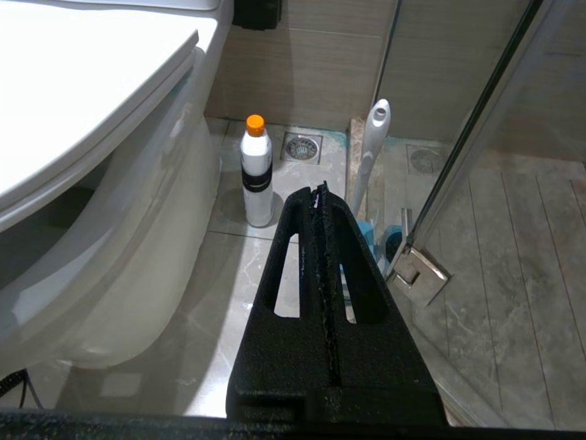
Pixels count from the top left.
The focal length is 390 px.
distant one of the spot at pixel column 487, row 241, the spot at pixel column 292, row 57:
The spot at pixel column 292, row 57.
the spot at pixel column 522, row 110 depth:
29 centimetres.
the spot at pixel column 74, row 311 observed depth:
40 centimetres.
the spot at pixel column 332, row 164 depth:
98 centimetres.
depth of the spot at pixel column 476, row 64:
33 centimetres.
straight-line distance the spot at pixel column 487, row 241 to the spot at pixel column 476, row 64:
16 centimetres.
